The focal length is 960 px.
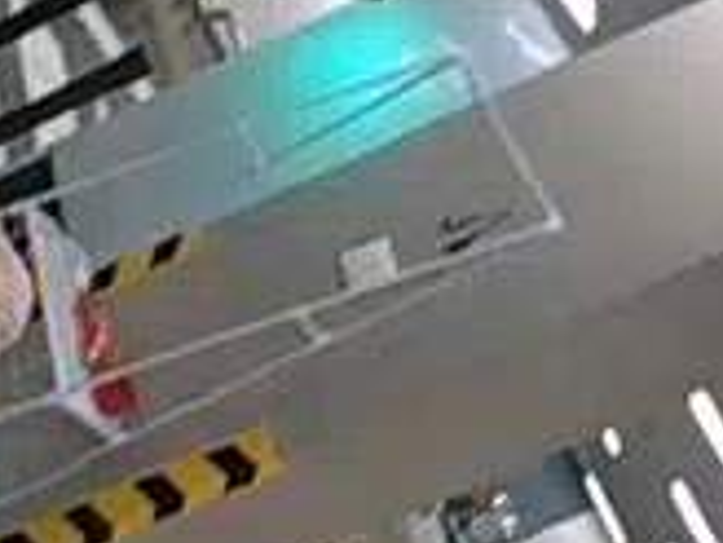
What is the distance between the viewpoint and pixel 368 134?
2585mm

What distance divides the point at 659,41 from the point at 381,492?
1.367 metres

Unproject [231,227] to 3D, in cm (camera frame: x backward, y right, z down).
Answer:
(-253.2, -35.1, -11.6)

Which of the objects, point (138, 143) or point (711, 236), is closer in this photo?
point (711, 236)

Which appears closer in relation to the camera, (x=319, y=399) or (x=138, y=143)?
(x=319, y=399)

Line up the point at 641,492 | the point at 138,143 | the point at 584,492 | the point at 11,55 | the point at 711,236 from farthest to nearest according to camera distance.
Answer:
the point at 584,492, the point at 641,492, the point at 11,55, the point at 138,143, the point at 711,236

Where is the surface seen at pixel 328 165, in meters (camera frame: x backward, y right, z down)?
(-2.566, -0.095, -0.282)

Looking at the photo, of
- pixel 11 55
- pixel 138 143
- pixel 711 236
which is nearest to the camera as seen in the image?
pixel 711 236

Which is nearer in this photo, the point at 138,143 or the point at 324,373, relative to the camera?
the point at 324,373

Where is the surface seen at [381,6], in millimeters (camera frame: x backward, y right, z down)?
(-2793, 50, -765)

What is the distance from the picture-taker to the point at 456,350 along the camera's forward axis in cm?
219.3

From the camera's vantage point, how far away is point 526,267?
2.238 metres

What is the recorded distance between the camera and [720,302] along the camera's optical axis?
2340mm

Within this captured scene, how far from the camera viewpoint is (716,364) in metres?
2.651

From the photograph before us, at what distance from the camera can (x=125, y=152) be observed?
8.931 ft

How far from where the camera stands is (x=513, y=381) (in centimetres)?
232.4

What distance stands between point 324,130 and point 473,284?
0.538 m

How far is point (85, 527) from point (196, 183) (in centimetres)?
93.5

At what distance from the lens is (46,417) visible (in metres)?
2.325

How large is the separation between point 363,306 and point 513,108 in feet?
2.103

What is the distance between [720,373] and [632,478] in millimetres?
8231

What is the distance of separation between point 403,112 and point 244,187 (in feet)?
1.550

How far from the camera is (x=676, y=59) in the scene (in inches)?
94.62
